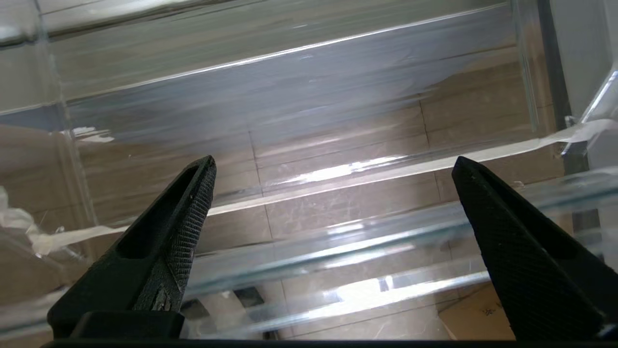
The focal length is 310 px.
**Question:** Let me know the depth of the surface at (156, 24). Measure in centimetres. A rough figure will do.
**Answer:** around 33 centimetres

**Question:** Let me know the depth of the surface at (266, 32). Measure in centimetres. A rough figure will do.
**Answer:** around 33 centimetres

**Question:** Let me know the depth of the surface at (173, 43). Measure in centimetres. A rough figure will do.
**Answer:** around 33 centimetres

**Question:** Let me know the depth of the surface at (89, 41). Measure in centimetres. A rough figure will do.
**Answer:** around 33 centimetres

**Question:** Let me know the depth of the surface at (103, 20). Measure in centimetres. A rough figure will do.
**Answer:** around 32 centimetres

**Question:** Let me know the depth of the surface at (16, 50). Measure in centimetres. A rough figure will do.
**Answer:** around 32 centimetres

